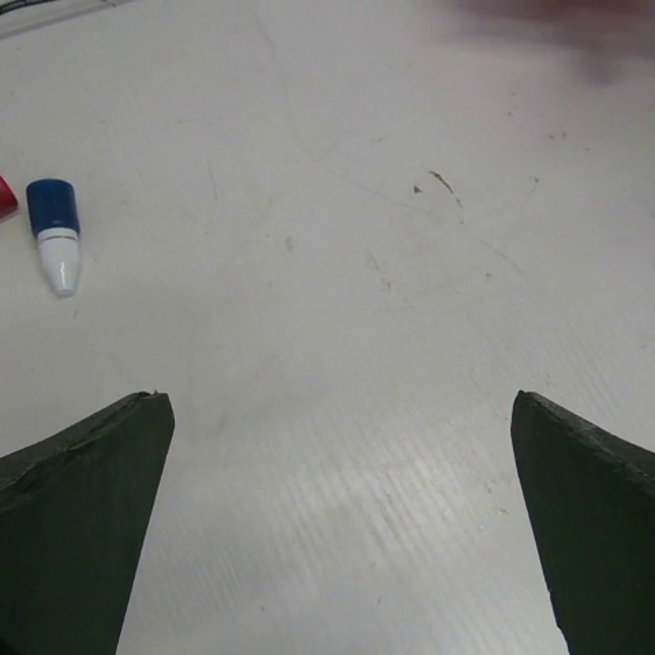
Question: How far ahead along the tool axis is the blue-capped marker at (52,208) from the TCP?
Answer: 5.1 inches forward.

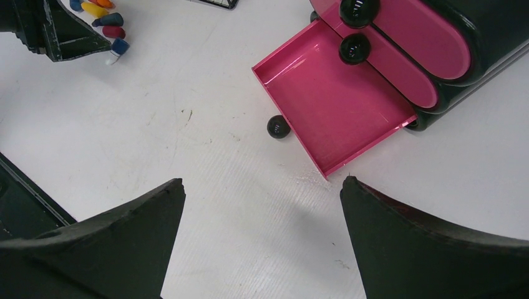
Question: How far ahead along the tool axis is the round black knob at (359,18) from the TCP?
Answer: 5.1 inches forward.

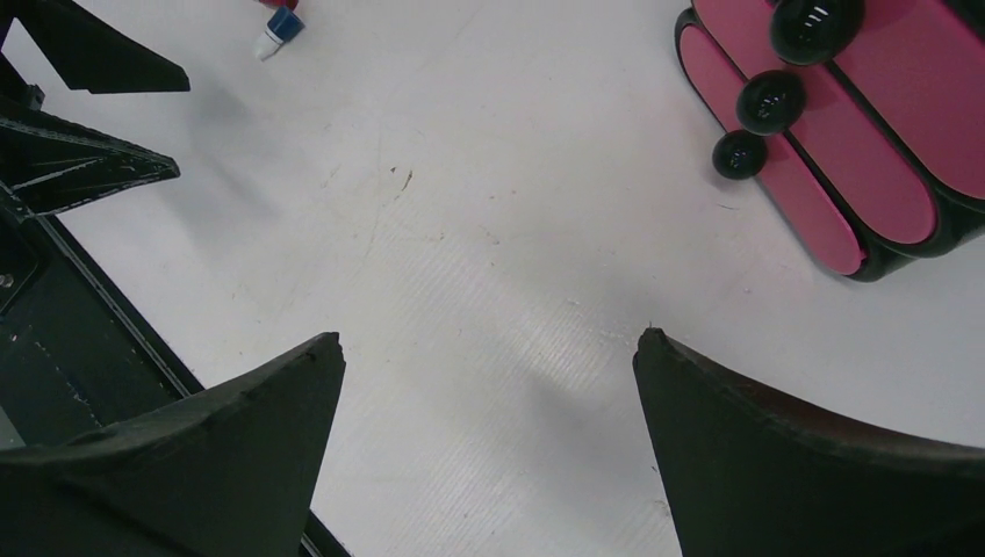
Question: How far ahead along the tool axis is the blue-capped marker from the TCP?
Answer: 14.5 inches forward.

